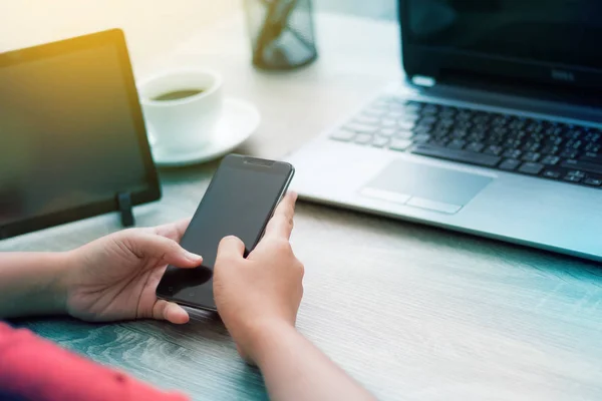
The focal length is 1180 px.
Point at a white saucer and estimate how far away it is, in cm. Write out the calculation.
Location: (223, 139)
Edge pixels: (157, 164), (258, 111)
Apparent size = √((258 − 157)² + (164 − 111)²) = 114 px
Real size ≈ 13.0 cm
Distance from the camera = focal length × real size / apparent size = 1180 × 13.0 / 114 = 134.6 cm
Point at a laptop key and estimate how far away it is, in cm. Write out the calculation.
Location: (457, 155)
Edge pixels: (413, 148), (499, 161)
Apparent size = √((499 − 413)² + (161 − 148)²) = 87 px
Real size ≈ 9.0 cm
Distance from the camera = focal length × real size / apparent size = 1180 × 9.0 / 87 = 122.1 cm
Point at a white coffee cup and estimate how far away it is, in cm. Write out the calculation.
Location: (182, 109)
Edge pixels: (148, 137), (219, 75)
Apparent size = √((219 − 148)² + (137 − 75)²) = 94 px
Real size ≈ 10.3 cm
Distance from the camera = focal length × real size / apparent size = 1180 × 10.3 / 94 = 129.3 cm
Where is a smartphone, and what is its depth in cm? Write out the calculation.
Location: (223, 219)
Edge pixels: (175, 301), (269, 160)
Apparent size = √((269 − 175)² + (301 − 160)²) = 169 px
Real size ≈ 15.9 cm
Distance from the camera = focal length × real size / apparent size = 1180 × 15.9 / 169 = 111.0 cm
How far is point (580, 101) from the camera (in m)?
1.305
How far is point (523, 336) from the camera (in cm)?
101.6
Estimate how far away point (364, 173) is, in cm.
122.2
